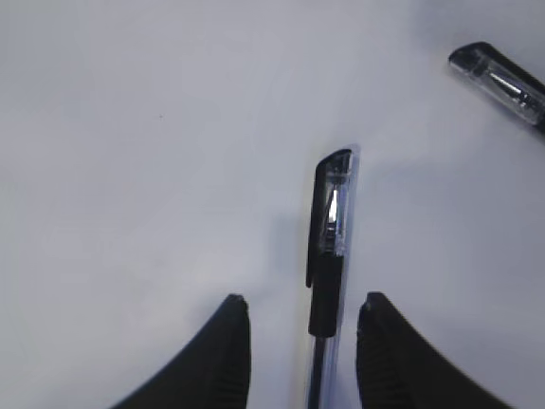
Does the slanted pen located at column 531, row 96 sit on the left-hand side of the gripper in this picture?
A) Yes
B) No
B
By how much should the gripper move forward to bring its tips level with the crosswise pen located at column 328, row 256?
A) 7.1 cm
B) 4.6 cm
B
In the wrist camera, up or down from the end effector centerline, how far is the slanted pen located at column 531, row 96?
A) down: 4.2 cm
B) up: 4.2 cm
B
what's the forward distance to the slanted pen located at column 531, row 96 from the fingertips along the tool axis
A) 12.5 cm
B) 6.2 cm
B
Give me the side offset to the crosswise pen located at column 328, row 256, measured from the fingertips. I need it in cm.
right: 1.1 cm
